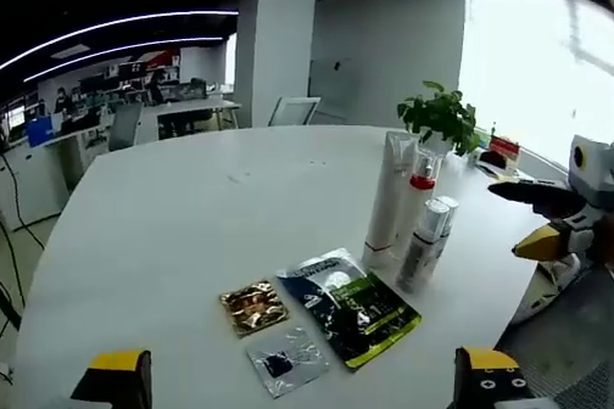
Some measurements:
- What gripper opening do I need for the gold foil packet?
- 6.0 centimeters
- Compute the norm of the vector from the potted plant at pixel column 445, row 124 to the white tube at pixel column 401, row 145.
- 82.8 centimeters
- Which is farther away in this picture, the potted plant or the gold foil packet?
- the potted plant
